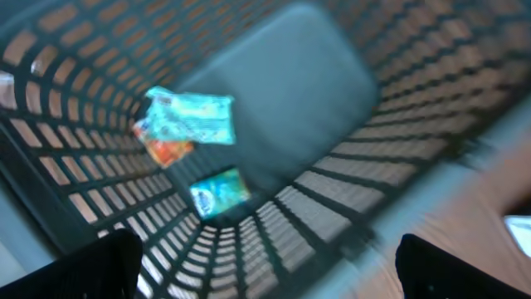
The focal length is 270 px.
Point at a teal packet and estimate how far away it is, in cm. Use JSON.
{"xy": [220, 192], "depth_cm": 38.2}
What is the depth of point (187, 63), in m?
0.386
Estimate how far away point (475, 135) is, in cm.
19.8
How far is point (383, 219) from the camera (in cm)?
18.4
